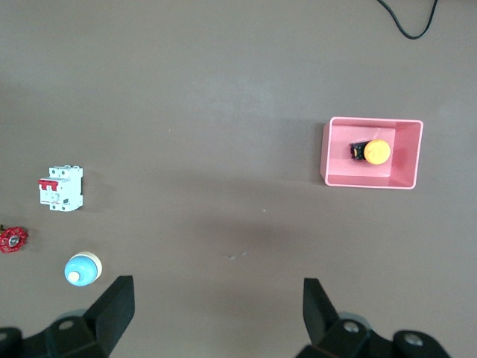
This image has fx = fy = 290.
Estimate the yellow button @ 376,149's real width, not how big it looks in the image. [inches]
approx. 1.5 in
please estimate depth for the yellow button @ 376,149
[inches]
approx. 17.3 in
